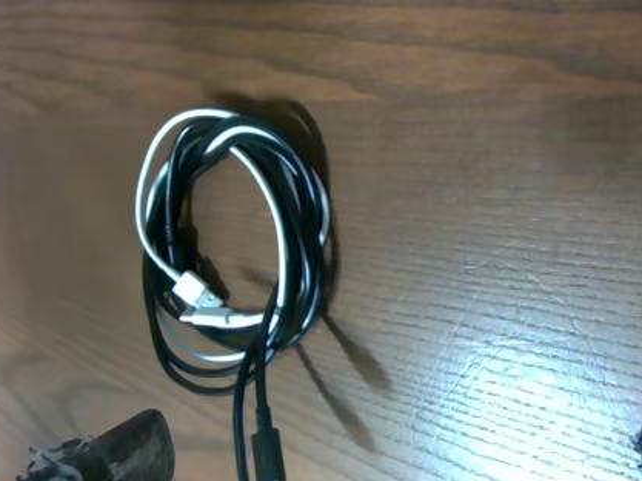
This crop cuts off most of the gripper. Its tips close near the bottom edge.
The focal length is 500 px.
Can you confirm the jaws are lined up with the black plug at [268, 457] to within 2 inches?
Nope.

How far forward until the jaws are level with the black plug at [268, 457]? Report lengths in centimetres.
7.9 centimetres or so.

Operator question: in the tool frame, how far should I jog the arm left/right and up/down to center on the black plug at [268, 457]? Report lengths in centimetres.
Move 5.0 centimetres to the left and 7.8 centimetres down.

